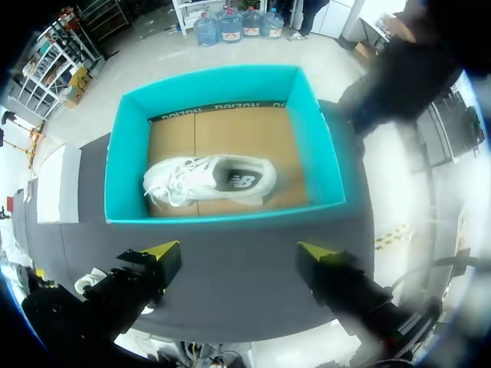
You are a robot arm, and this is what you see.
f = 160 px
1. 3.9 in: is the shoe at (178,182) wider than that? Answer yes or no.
No
